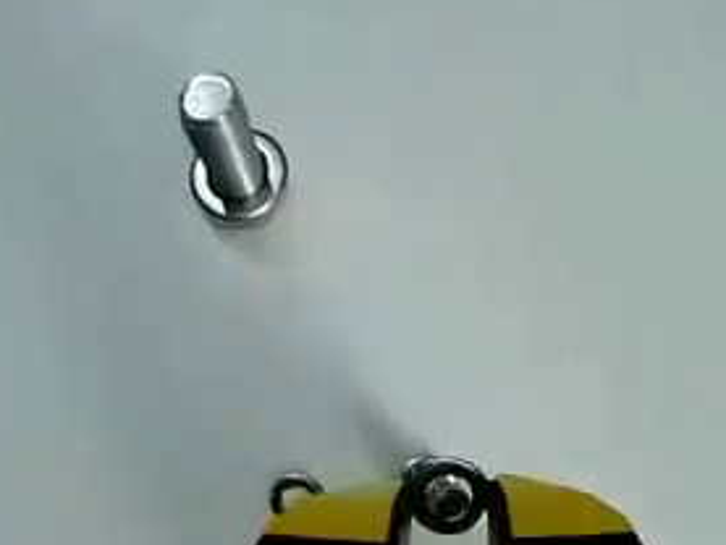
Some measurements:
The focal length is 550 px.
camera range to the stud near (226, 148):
6 inches
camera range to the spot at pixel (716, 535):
7 inches
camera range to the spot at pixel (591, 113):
9 inches
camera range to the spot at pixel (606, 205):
8 inches
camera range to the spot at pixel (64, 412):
7 inches
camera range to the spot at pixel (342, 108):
9 inches
